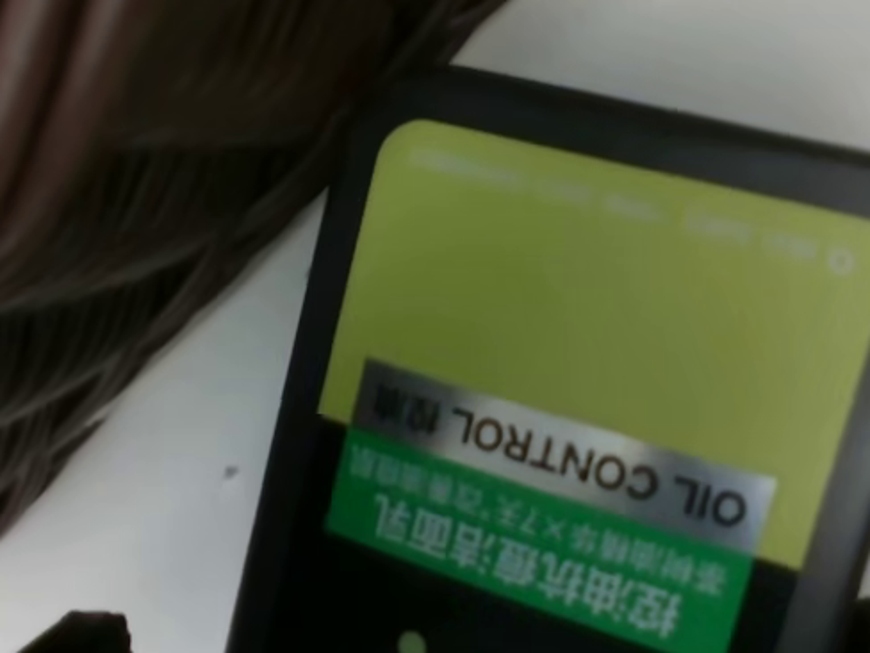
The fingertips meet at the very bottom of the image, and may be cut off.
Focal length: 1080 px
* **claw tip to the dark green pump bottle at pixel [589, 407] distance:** 35 millimetres
